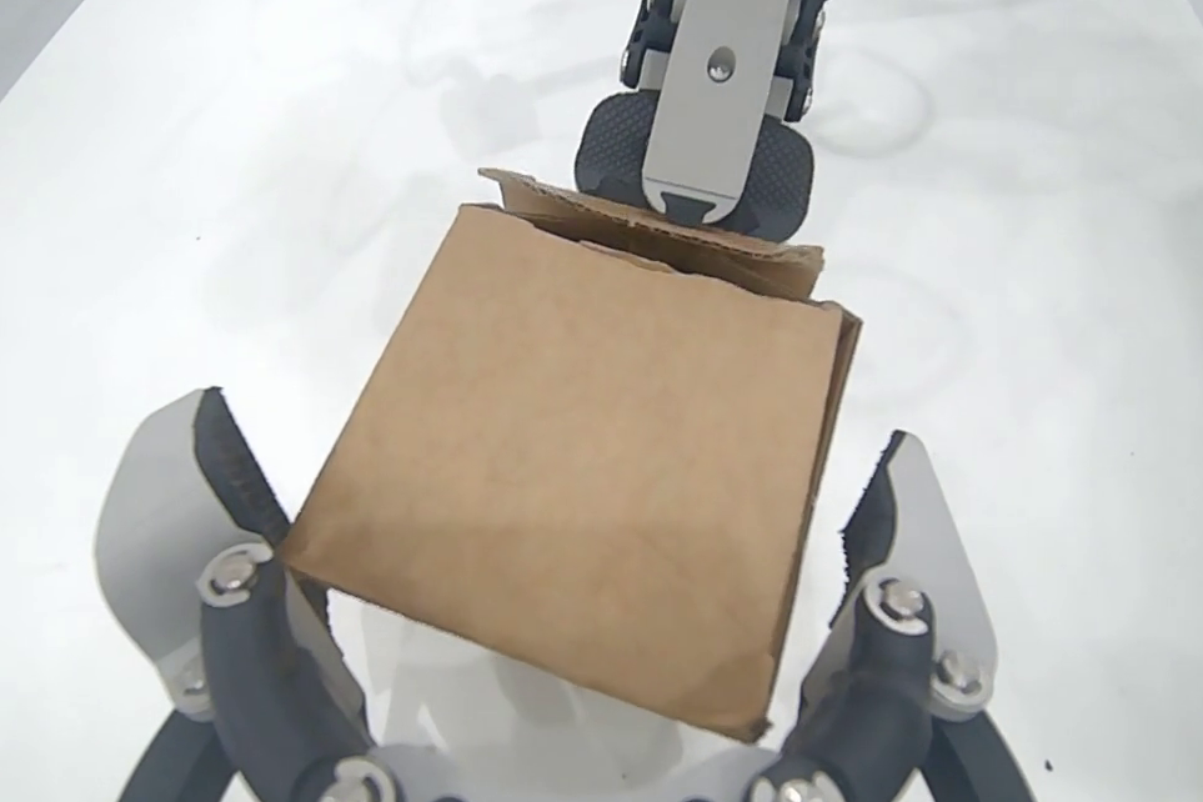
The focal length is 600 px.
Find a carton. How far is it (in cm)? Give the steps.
Pixel: (567, 327)
Edge pixels: (357, 401), (807, 527)
Apparent size = sqrt((807 - 357)^2 + (527 - 401)^2) = 467 px
Actual size ≈ 8.2 cm
Depth = focal length * actual size / apparent size = 600 * 8.2 / 467 = 10.5 cm
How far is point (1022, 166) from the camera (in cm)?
25.1
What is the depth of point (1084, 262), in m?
0.230
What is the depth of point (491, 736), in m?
0.156
